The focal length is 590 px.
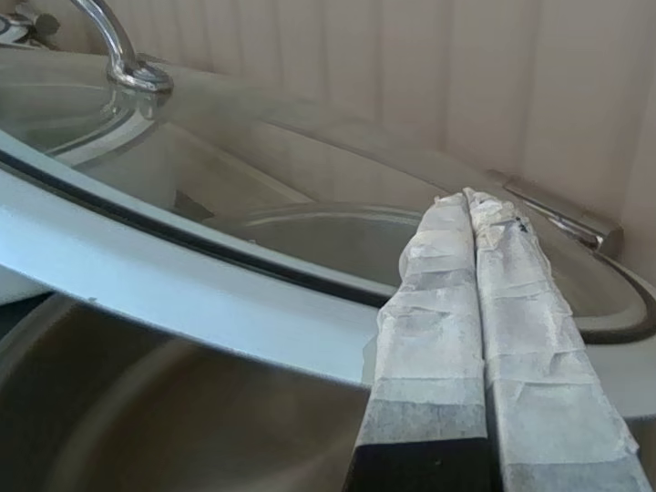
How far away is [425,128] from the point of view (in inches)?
18.53

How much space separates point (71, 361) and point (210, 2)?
17.55 inches

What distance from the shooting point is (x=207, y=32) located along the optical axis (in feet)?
2.28

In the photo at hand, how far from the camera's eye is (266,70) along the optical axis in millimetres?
629

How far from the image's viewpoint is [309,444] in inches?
15.20

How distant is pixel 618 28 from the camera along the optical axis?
30.7 cm

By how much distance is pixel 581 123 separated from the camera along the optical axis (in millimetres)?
351

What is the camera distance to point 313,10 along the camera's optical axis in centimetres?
52.5

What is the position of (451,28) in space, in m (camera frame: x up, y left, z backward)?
(0.155, -0.087, -0.406)

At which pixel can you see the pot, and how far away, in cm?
[110, 429], 38.6 cm

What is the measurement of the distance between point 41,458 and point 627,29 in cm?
39.8

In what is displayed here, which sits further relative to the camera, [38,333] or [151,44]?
[151,44]

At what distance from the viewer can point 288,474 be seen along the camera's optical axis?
370 mm

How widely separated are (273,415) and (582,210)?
0.25m

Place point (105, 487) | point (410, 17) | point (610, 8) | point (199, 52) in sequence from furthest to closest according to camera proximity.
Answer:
1. point (199, 52)
2. point (410, 17)
3. point (105, 487)
4. point (610, 8)

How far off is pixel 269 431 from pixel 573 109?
0.940 ft

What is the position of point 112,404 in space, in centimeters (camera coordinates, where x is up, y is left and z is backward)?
(-10.0, 13.4, -39.5)

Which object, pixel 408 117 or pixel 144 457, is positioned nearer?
pixel 144 457
